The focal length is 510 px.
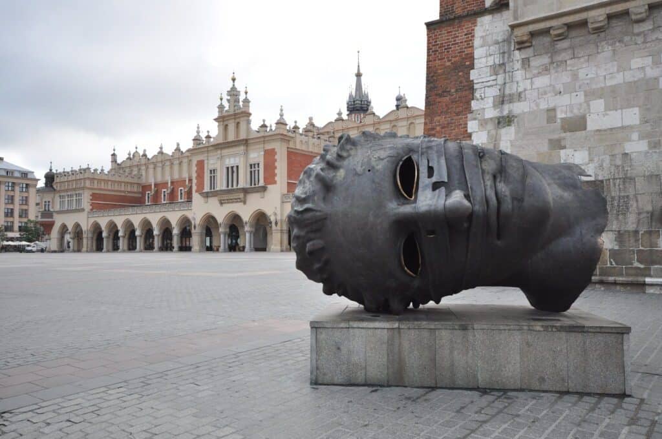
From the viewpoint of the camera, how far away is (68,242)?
2594 inches

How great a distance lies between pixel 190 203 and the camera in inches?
1978

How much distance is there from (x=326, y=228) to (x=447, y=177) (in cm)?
92

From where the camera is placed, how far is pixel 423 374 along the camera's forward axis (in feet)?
12.1

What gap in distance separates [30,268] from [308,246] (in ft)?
69.0

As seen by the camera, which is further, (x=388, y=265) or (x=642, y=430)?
(x=388, y=265)

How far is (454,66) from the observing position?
11781 millimetres

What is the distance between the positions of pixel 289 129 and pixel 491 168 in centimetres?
4844

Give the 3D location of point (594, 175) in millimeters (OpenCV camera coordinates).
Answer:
(5179, -871, 10023)

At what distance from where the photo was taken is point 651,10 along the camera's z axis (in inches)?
370

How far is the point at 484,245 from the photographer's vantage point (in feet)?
11.7

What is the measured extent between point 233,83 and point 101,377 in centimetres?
4748

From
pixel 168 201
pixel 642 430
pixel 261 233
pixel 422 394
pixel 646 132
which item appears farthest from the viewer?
pixel 168 201

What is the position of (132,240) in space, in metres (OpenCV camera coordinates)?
(-23.42, 2.48, 60.06)

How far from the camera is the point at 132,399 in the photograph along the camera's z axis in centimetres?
350

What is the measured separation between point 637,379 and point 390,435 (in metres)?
2.20

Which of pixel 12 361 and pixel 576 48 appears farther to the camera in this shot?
pixel 576 48

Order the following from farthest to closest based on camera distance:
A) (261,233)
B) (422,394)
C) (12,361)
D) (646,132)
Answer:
(261,233), (646,132), (12,361), (422,394)

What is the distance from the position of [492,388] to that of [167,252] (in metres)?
48.7

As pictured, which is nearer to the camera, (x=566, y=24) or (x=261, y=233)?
(x=566, y=24)

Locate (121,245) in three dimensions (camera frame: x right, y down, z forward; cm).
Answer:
(-2296, 287, 5581)

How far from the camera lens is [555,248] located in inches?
146

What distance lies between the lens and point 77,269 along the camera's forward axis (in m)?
19.3
